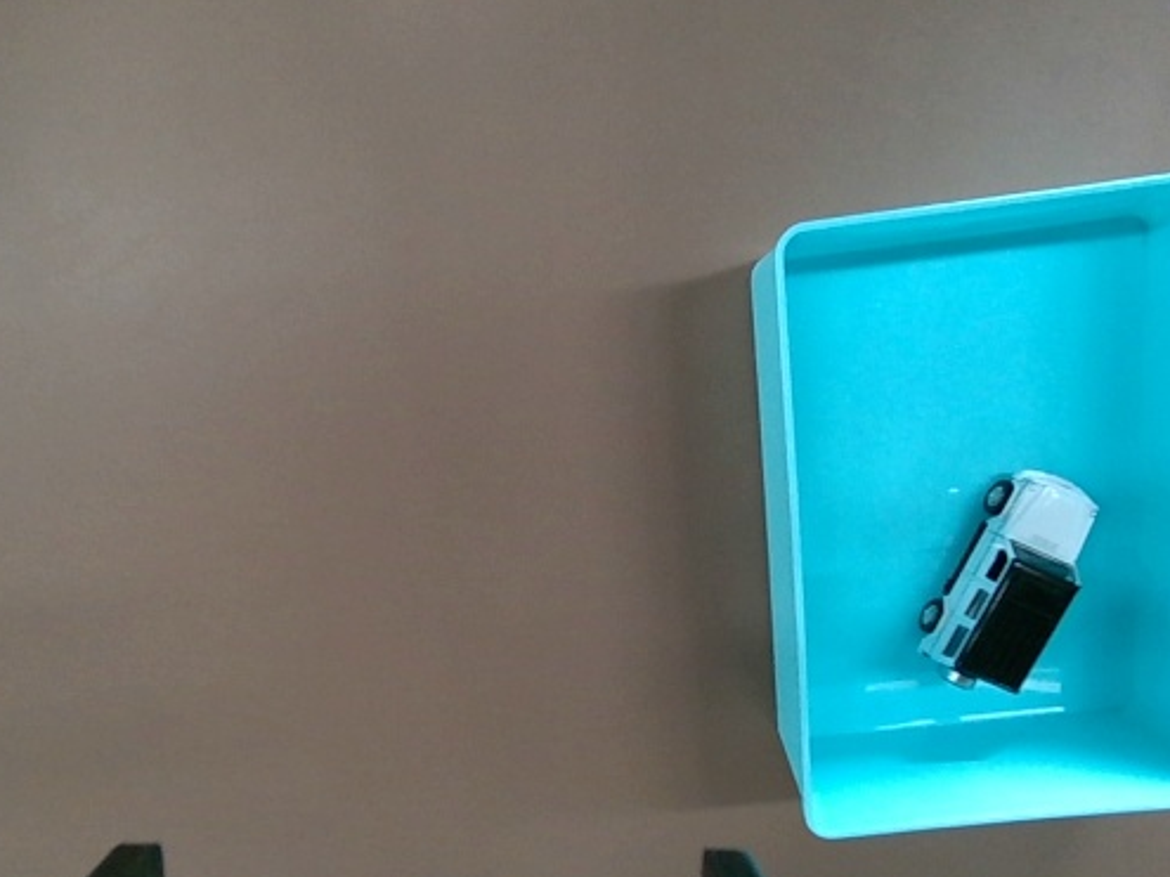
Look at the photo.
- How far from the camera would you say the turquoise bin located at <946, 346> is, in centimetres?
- 53.1 cm
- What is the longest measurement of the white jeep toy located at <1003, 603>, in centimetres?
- 13.1 cm
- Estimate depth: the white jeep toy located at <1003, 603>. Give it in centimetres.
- 51.9 cm
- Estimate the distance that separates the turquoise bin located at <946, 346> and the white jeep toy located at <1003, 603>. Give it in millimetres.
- 152 mm
